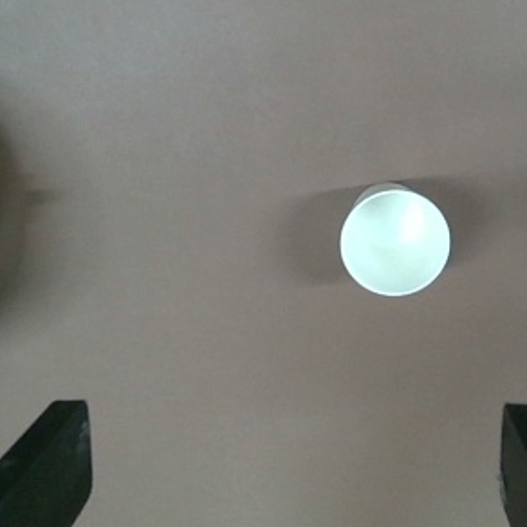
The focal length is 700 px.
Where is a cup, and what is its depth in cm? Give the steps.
Location: (396, 233)
Edges: (346, 218), (443, 266)
Span in pixels = √((443 - 346)² + (266 - 218)²) = 108 px
Actual span ≈ 7.7 cm
Distance from the camera = focal length · actual span / span in pixels = 700 · 7.7 / 108 = 49.9 cm
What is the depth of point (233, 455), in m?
0.61
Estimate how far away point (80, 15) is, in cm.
54.3
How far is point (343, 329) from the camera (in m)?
0.59
